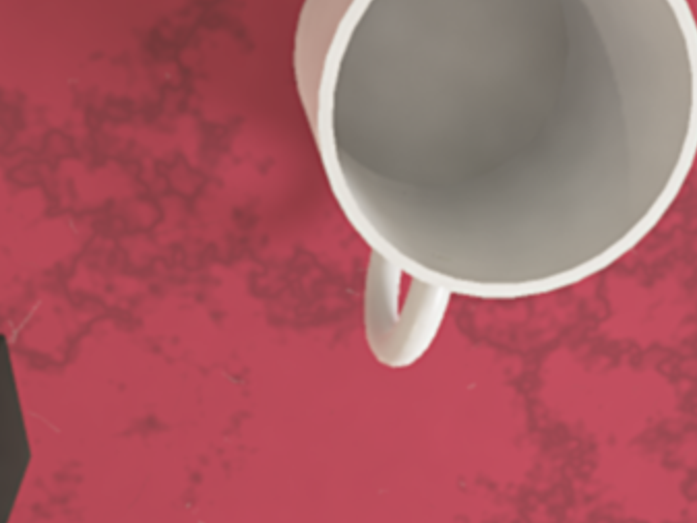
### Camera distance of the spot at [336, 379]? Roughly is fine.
Maybe 35 cm.

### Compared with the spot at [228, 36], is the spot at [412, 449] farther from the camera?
Yes

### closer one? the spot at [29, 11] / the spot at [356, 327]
The spot at [29, 11] is closer to the camera.

